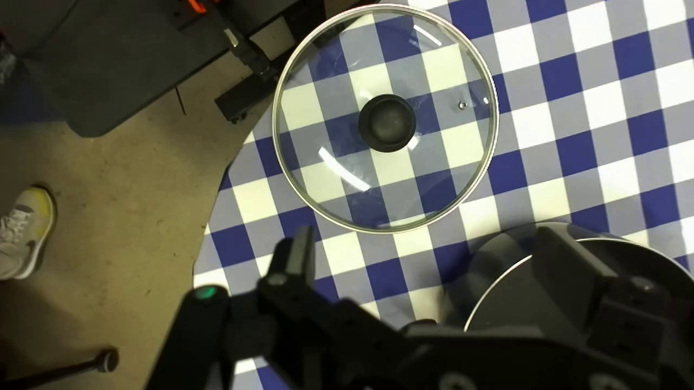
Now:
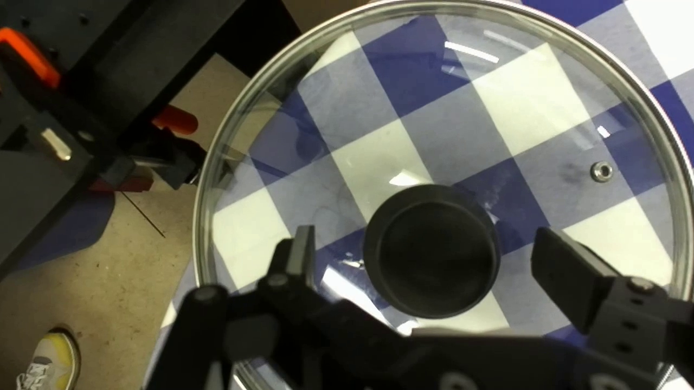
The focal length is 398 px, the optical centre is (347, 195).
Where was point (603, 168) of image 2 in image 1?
[463, 103]
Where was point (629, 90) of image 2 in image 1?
[484, 74]
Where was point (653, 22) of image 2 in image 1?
[502, 45]
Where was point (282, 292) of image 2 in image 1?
on the gripper
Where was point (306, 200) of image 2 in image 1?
[332, 93]
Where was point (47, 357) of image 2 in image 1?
[29, 206]
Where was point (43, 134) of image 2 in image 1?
[225, 30]
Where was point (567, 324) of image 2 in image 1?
[437, 171]
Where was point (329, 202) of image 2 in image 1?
[343, 96]
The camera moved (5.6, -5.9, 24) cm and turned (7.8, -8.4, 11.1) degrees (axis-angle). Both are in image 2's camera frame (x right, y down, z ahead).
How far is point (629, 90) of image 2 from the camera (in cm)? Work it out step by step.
Match in image 1: (484, 74)
Lens distortion: small
Without the rotation = (484, 74) rotated by (-7.8, 8.4, -11.1) degrees = (524, 96)
Parallax in x = 524 - 629 = -105 px
Pixels from centre = 524 - 347 = 177 px
Depth = (focal length · move right - pixels from centre · move ahead) / parallax = (398 · 5.6 - 177 · 24) / (-105) = (2228.8 - 4248) / (-105) = -2019.2 / (-105) = 19.2 cm
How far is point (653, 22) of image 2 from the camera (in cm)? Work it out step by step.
Match in image 1: (502, 45)
Lens distortion: small
Without the rotation = (502, 45) rotated by (-7.8, 8.4, -11.1) degrees = (536, 64)
Parallax in x = 536 - 653 = -117 px
Pixels from centre = 536 - 347 = 189 px
Depth = (focal length · move right - pixels from centre · move ahead) / parallax = (398 · 5.6 - 189 · 24) / (-117) = (2228.8 - 4536) / (-117) = -2307.2 / (-117) = 19.7 cm
